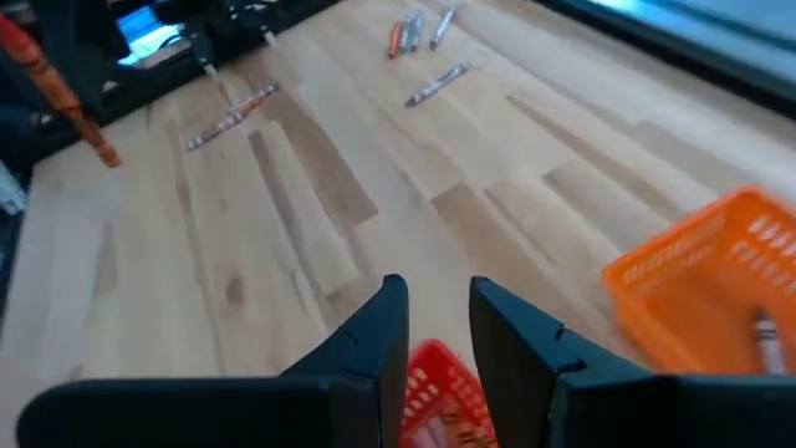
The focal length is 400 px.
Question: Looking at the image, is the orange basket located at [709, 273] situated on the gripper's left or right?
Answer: Going by the photo, right.

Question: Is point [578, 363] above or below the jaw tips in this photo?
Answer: Point [578, 363] appears below the jaw tips in the photo.

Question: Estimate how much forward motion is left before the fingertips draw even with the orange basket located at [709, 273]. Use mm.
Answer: 147 millimetres.

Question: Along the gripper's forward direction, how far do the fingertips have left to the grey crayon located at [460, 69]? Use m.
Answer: That'd be 0.415 metres.

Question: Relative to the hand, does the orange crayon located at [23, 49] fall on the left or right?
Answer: Easy: left.

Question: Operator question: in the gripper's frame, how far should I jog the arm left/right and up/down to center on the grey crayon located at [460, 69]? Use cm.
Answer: Move 5.3 centimetres to the right and 6.0 centimetres up.

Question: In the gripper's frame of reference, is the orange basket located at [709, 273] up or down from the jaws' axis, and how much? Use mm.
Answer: The gripper should go 71 millimetres down.

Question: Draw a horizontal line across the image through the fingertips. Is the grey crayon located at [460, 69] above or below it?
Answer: The grey crayon located at [460, 69] appears above the fingertips in the image.

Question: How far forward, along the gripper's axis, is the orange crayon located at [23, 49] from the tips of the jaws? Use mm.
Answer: 79 millimetres more.

